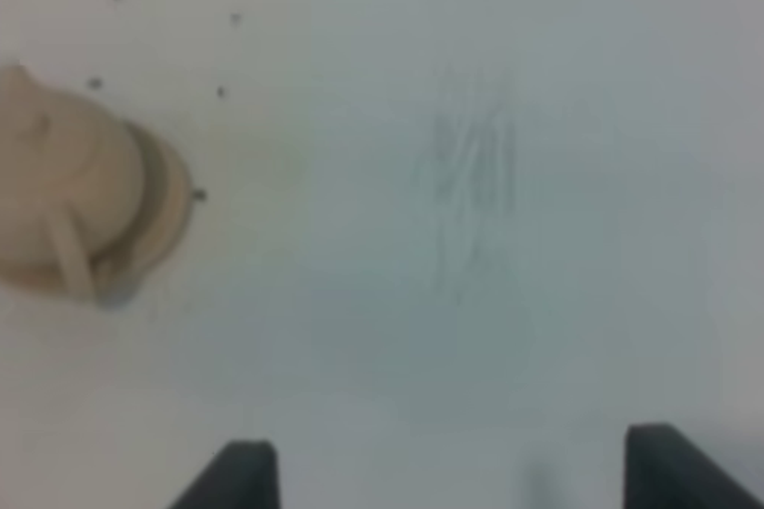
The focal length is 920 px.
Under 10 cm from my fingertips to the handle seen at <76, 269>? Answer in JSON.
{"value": false}
